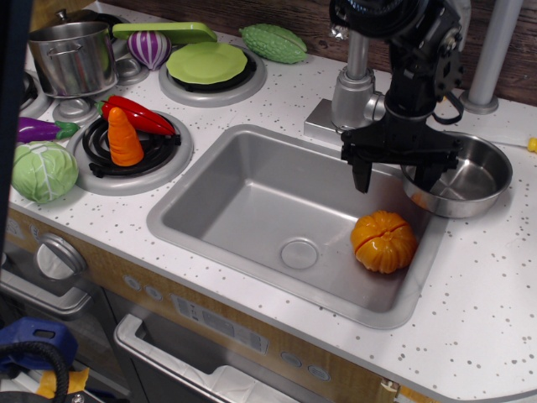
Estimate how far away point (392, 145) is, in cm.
43.7
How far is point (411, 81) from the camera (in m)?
0.380
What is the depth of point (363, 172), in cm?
46.5
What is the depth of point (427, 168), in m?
0.448
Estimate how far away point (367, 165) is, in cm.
45.7
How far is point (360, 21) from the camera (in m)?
0.294
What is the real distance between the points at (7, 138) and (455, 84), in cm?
34.0
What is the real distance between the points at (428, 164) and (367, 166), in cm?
5.2
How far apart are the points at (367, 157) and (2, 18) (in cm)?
36.2
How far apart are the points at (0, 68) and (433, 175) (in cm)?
38.6
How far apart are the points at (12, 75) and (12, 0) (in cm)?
2.0
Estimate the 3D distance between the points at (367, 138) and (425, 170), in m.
0.059
